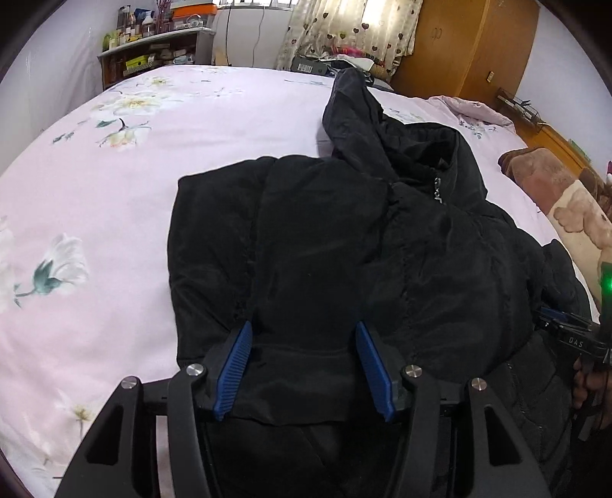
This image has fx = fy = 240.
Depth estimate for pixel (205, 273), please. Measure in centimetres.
11.5 cm.
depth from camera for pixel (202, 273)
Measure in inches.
4.5 in.
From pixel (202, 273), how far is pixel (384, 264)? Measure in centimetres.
10.0 cm.
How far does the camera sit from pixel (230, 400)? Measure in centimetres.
7.0 cm.
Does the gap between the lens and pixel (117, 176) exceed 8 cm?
Yes.
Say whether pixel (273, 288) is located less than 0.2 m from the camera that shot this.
Yes.
